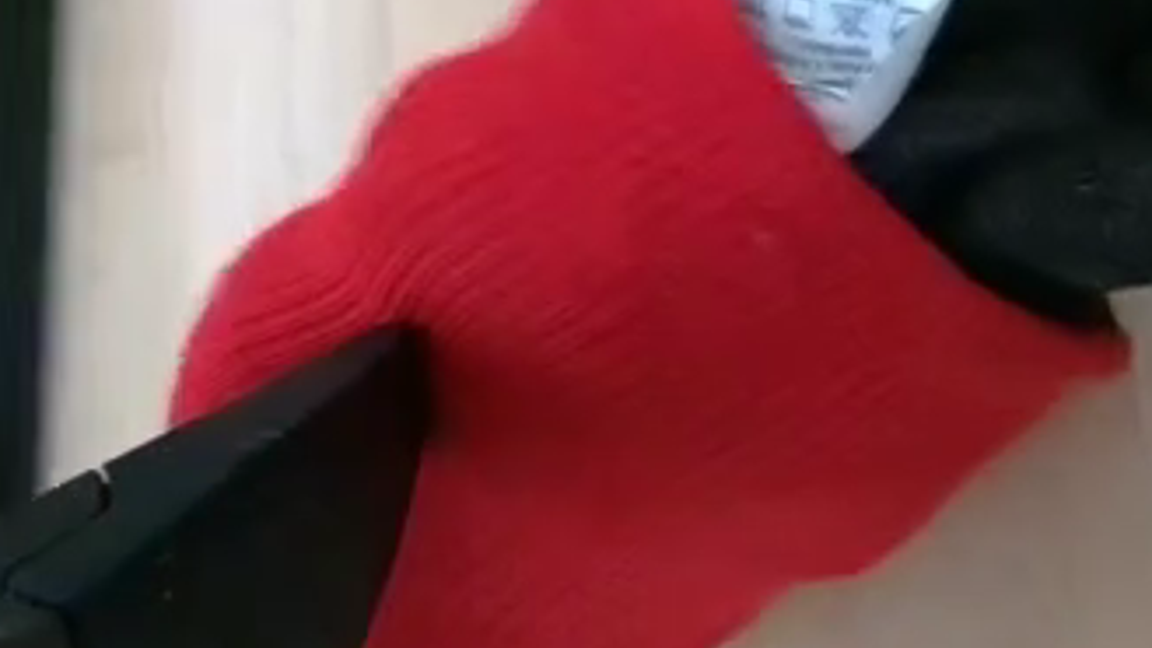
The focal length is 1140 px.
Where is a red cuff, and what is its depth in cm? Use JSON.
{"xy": [639, 359], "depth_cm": 9.2}
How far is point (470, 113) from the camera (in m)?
0.094
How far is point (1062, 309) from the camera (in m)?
0.095
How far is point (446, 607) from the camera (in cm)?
10.5
